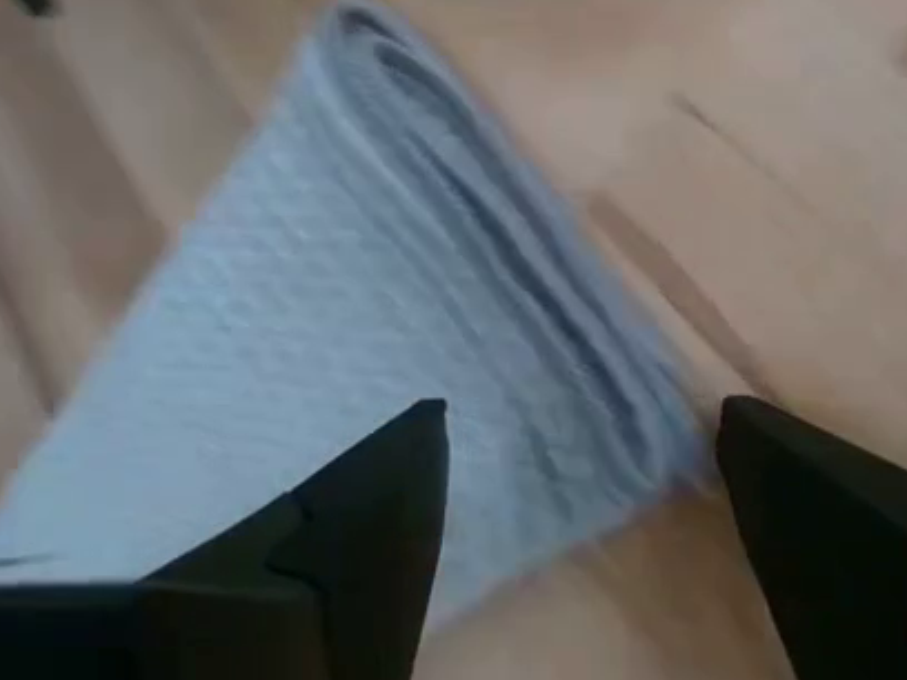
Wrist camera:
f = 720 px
Question: Side of the cloth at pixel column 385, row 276 with respect to the end effector: left or right?
Answer: left

Question: From the tips of the fingers, how far forward along the approach axis is the cloth?
Answer: 3.4 cm

